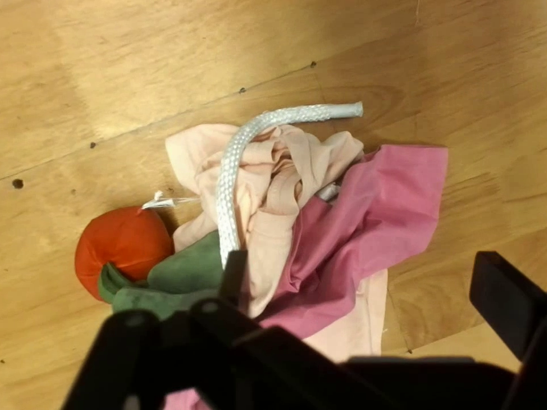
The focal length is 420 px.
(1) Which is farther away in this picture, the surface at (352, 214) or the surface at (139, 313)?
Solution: The surface at (352, 214)
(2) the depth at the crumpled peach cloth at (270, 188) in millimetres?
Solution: 330 millimetres
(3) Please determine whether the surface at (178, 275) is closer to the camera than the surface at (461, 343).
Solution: Yes
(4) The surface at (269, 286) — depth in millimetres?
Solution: 314 millimetres
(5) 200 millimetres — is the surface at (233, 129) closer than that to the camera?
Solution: No
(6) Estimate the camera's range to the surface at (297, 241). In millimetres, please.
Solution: 329 millimetres
